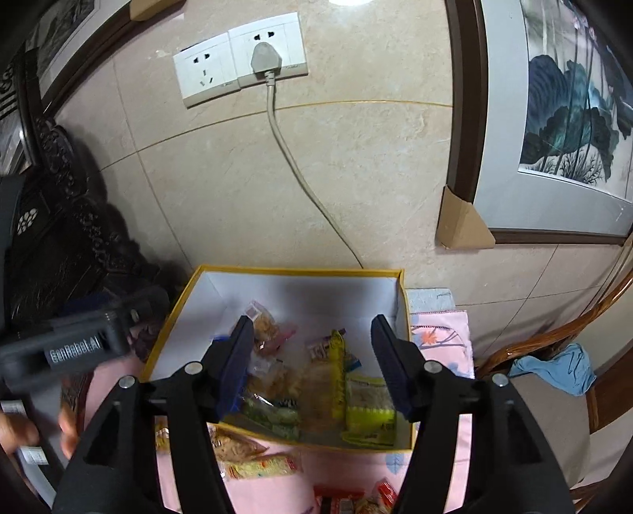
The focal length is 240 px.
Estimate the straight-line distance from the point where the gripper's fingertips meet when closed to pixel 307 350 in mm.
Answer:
263

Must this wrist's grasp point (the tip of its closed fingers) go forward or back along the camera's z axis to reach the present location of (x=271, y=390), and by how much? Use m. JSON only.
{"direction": "forward", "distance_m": 0.156}

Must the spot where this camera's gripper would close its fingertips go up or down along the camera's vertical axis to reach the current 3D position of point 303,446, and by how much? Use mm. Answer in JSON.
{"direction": "down", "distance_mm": 134}

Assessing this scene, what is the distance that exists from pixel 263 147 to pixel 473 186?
10.77 inches

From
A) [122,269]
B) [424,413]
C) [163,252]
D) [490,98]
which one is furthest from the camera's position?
[163,252]

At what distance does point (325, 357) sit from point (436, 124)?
1.160 feet

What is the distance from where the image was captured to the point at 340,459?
0.239 metres

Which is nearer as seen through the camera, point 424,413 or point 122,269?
point 424,413

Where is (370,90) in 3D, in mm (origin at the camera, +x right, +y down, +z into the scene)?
(66, -197, 229)

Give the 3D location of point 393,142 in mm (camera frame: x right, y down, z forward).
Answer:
(100, -147, 270)

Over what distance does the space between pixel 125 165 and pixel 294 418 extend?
0.495 metres

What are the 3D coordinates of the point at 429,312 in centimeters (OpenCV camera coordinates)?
(20.3, 9.5, 39.0)

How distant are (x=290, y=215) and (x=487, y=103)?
31.5 centimetres

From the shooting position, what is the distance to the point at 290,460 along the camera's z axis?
0.754 ft

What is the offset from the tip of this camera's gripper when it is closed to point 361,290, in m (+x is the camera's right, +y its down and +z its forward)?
(0.067, 0.009, 0.221)

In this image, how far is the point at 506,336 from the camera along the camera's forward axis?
1.830ft

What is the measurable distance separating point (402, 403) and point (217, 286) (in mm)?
399

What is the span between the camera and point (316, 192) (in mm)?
333

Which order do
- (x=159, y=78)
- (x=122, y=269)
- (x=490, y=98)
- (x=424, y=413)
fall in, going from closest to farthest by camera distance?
(x=424, y=413), (x=490, y=98), (x=159, y=78), (x=122, y=269)

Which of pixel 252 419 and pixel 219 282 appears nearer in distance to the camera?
pixel 252 419

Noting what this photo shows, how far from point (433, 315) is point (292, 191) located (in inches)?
12.31

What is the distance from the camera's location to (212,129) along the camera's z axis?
0.911 feet

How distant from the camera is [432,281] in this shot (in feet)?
1.399

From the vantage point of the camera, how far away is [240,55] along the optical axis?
0.663 feet

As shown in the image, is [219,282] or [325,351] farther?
[219,282]

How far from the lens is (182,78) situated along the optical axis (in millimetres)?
219

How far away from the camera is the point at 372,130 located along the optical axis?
263mm
